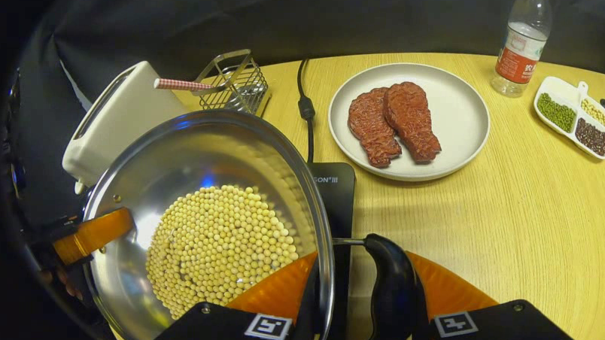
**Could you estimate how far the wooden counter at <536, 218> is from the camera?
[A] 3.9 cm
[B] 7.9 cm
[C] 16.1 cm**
C

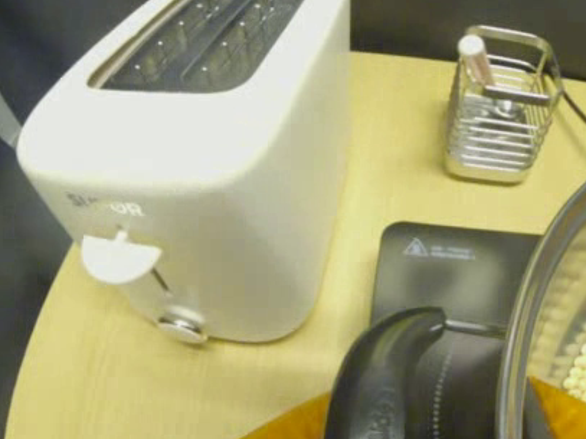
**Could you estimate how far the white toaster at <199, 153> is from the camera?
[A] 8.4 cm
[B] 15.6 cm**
B

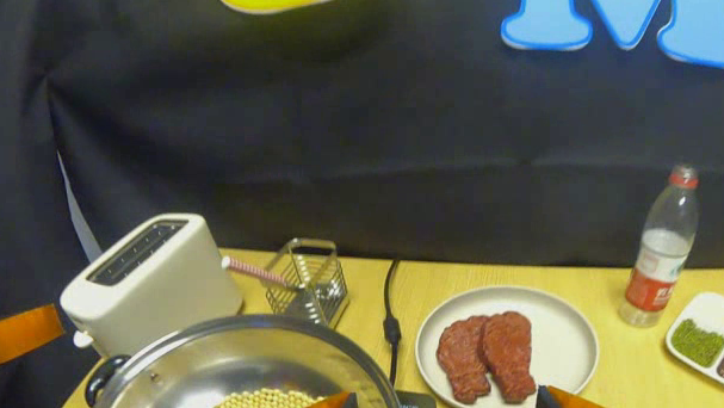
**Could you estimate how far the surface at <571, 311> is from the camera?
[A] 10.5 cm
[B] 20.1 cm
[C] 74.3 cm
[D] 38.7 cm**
D

